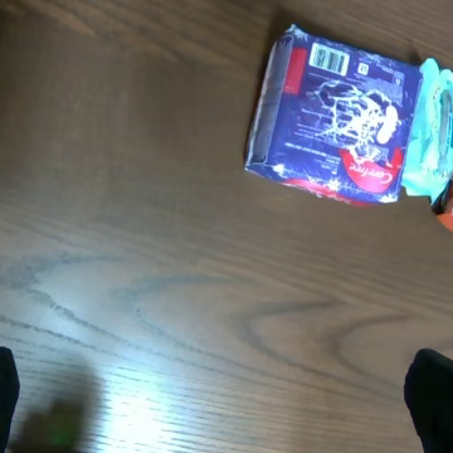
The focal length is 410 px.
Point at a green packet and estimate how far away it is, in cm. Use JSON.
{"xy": [438, 125], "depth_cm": 36.8}
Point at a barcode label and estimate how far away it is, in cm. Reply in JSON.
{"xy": [329, 58], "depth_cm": 32.8}
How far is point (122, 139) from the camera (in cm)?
35.9
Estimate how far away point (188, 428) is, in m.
0.388
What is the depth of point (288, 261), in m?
0.395
